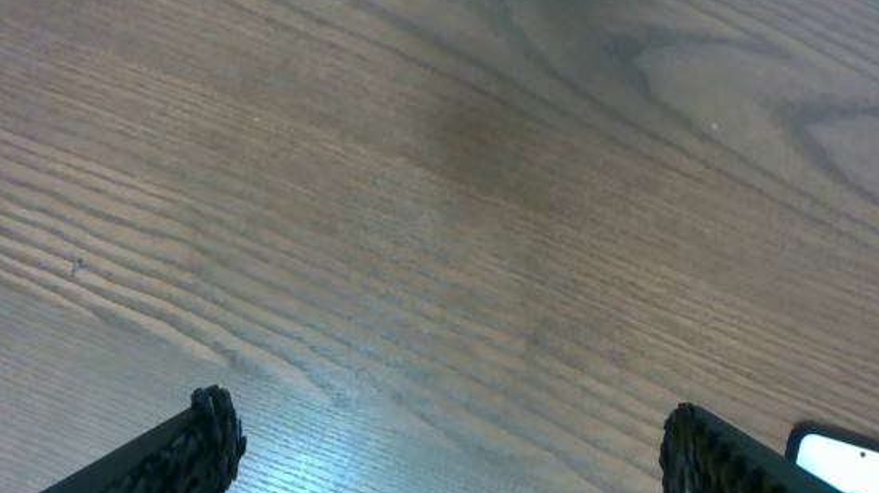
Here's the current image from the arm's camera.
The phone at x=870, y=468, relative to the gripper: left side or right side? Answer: right
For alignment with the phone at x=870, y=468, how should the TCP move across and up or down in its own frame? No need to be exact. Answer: right 0.23 meters; down 0.16 meters
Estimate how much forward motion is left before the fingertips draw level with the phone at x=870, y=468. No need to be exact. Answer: 0.13 meters
